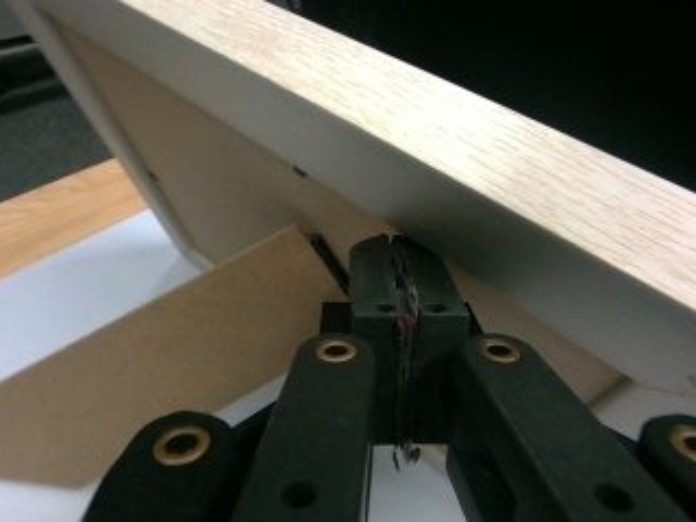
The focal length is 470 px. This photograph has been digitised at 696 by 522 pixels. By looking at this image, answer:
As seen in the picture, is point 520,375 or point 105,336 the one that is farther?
point 105,336

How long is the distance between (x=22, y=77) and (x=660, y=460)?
204.8 cm

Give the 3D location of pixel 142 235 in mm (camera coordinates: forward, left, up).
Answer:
(325, 142, 17)

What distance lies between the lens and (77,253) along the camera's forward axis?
310mm

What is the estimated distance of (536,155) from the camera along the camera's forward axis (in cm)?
9.1

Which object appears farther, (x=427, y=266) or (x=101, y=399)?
(x=101, y=399)

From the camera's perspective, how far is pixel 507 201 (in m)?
0.086

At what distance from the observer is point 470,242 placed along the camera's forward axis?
0.093 metres

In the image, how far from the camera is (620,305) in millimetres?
83

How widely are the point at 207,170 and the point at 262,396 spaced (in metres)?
0.120

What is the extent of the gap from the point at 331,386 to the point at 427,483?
19.1cm

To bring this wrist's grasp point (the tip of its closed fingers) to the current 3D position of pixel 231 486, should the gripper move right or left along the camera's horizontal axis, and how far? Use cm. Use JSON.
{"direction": "left", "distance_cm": 2.2}

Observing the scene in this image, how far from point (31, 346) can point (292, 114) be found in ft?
0.763

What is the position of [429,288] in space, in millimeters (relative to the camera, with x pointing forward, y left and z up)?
(85, -15, -5)

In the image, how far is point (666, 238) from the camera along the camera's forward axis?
78 mm

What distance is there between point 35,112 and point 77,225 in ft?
4.890

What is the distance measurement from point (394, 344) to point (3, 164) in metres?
1.609

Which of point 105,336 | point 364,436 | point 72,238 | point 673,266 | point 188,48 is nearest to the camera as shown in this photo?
point 364,436

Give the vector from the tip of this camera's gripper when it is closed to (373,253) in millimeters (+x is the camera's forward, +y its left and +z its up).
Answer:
(-12, 4, 9)

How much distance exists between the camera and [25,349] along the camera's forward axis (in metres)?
0.257

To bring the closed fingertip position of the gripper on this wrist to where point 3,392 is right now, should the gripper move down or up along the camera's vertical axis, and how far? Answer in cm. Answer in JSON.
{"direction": "down", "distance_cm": 4.9}

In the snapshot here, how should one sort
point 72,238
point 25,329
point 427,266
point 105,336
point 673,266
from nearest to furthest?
point 673,266 → point 427,266 → point 105,336 → point 25,329 → point 72,238

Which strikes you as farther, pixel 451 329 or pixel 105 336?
pixel 105 336

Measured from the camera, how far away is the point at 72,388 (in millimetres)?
203

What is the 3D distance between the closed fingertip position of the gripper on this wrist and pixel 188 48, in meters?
0.083

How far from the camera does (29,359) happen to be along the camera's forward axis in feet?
0.832

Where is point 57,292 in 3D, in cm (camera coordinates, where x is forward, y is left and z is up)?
(28.6, 17.8, -1.9)
